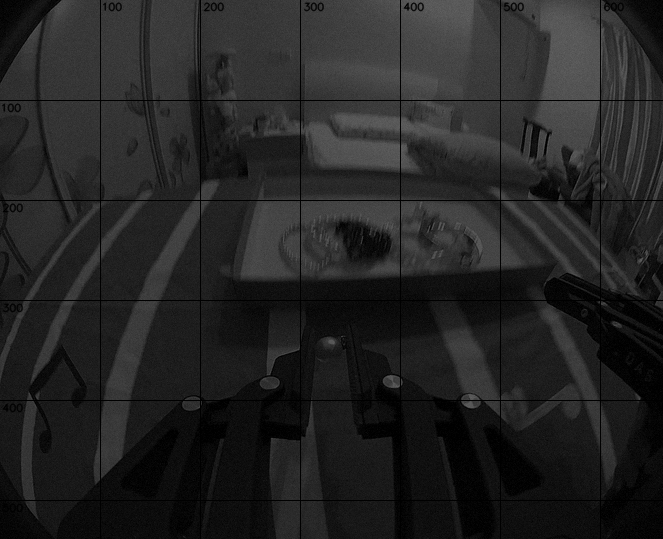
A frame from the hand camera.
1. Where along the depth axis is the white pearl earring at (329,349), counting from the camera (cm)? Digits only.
11.4
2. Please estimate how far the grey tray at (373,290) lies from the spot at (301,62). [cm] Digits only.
216.9
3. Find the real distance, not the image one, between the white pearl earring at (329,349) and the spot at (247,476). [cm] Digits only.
7.8
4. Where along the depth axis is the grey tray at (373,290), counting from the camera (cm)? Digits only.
18.3
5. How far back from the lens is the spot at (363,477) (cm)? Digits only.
10.5
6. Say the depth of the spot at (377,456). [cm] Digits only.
11.4
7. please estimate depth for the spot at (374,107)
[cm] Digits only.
182.2
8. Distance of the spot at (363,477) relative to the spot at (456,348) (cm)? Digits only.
11.4
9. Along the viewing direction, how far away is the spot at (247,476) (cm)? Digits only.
3.9
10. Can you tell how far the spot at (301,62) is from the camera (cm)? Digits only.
154.2
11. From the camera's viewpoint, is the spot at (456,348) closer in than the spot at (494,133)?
yes
